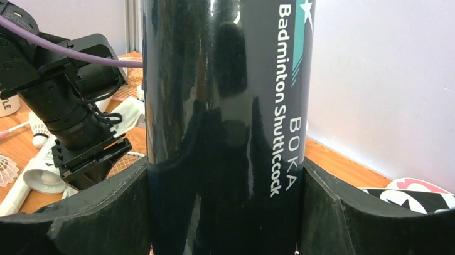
1. Looking at the image, how far left or right of the fingertips is the white tube at (13, 203)? Measure in cm. Format: JSON Positive means right.
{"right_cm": -32.6}
2. 4 cm forward along the gripper axis — would that still leave it short of the white tube at (13, 203)? Format: JSON
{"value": true}
